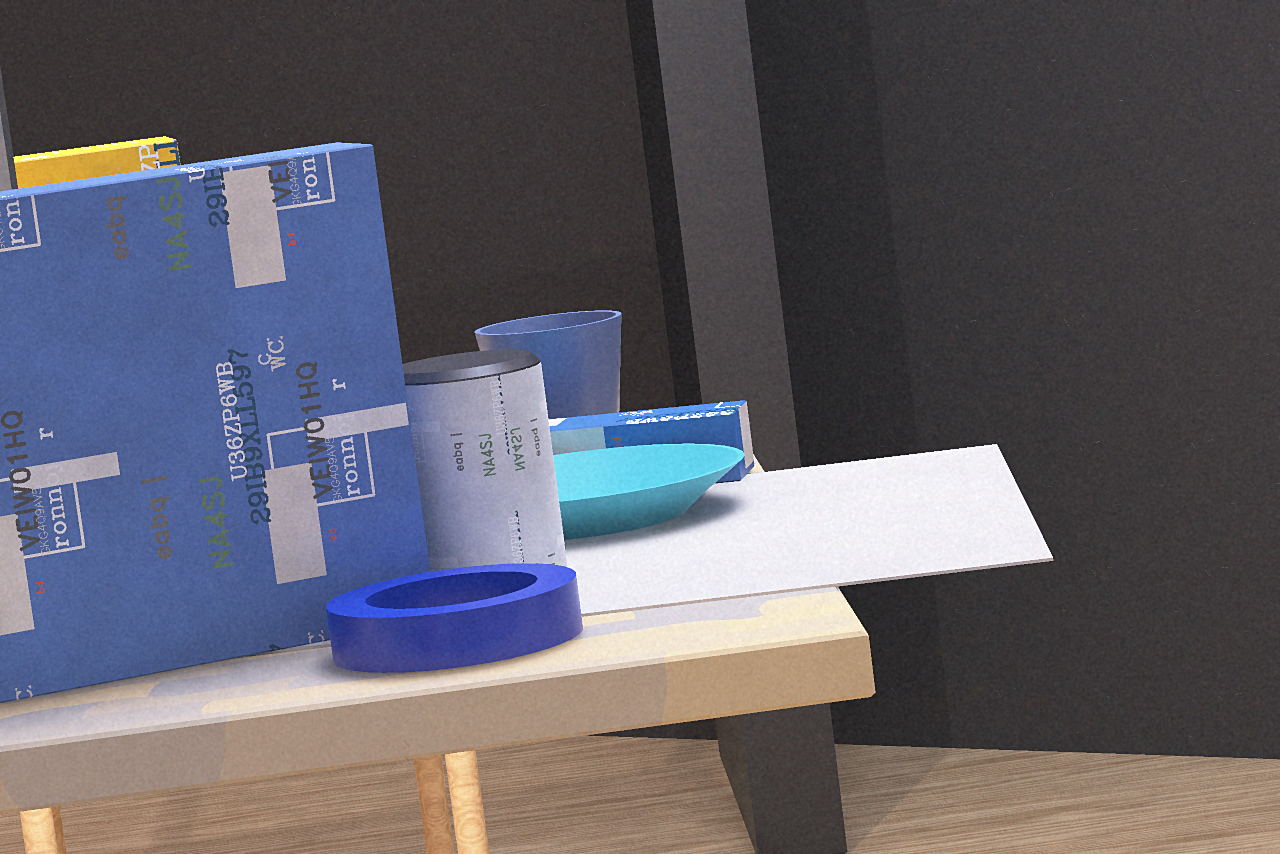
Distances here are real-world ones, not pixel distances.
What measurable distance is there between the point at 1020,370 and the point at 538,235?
0.753 m

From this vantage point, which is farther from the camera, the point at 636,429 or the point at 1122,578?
the point at 1122,578

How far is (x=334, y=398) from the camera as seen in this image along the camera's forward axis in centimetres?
172.1

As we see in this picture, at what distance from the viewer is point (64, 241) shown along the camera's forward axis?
5.486ft

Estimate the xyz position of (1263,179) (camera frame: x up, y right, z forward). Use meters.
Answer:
(0.291, 0.734, 4.534)

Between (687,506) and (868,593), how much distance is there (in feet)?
9.971

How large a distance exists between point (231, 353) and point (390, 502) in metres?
0.101

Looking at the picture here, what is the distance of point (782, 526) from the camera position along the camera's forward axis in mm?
1883

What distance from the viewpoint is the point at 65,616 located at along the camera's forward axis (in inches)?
66.39

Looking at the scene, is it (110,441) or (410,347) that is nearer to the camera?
(110,441)

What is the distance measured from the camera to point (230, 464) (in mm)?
1707

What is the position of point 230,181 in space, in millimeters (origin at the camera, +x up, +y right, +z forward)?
(108, -180, 1696)

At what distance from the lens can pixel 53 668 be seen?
168.6 cm

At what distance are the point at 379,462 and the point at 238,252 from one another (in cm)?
11.5

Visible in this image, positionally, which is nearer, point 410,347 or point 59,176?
point 59,176

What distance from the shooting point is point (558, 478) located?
2035mm

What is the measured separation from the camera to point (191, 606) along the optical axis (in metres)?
1.706
